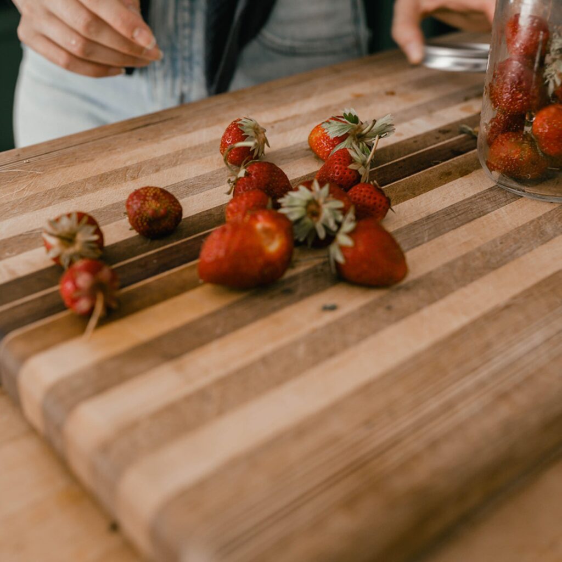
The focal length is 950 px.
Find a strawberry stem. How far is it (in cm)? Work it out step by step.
Pixel: (95, 314)
Edge pixels: (86, 338), (102, 293)
Size in pixels = sqrt((102 - 86)^2 + (338 - 293)^2) = 48 px
Actual size: about 2.2 cm
Depth = focal length * actual size / size in pixels = 950 * 2.2 / 48 = 43.5 cm
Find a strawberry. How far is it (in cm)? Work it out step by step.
Pixel: (248, 251)
Edge pixels: (199, 273), (292, 230)
Size in pixels = sqrt((292 - 199)^2 + (273 - 230)^2) = 102 px
Actual size: about 4.8 cm
Depth = focal length * actual size / size in pixels = 950 * 4.8 / 102 = 44.7 cm
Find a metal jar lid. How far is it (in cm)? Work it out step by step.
Pixel: (457, 56)
Edge pixels: (424, 56), (488, 56)
Size in pixels = 488 - 424 = 64 px
Actual size: about 4.9 cm
Depth = focal length * actual size / size in pixels = 950 * 4.9 / 64 = 72.7 cm
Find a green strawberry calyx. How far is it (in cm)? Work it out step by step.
Pixel: (358, 130)
Edge pixels: (324, 130), (395, 129)
Size in pixels = sqrt((395 - 324)^2 + (130 - 129)^2) = 71 px
Actual size: about 4.0 cm
Depth = focal length * actual size / size in pixels = 950 * 4.0 / 71 = 53.5 cm
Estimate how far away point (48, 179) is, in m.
0.560
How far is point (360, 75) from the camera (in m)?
0.712
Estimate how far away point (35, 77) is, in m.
0.805
